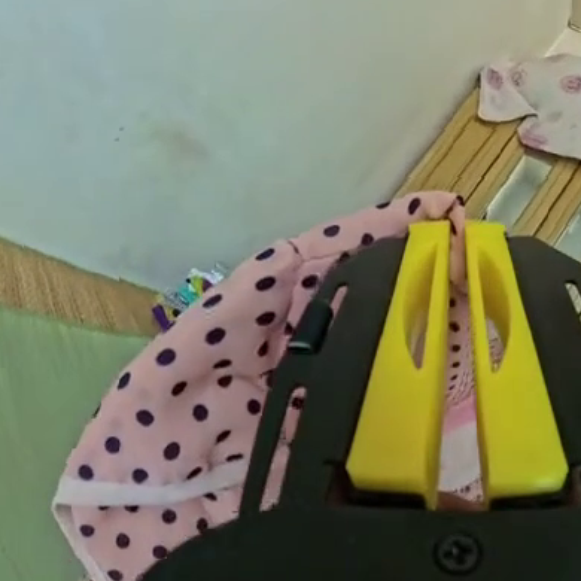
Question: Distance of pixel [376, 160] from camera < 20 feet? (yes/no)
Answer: Yes

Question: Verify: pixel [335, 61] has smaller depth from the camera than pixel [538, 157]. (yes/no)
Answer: Yes

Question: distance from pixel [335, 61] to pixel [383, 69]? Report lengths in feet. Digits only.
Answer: 1.2

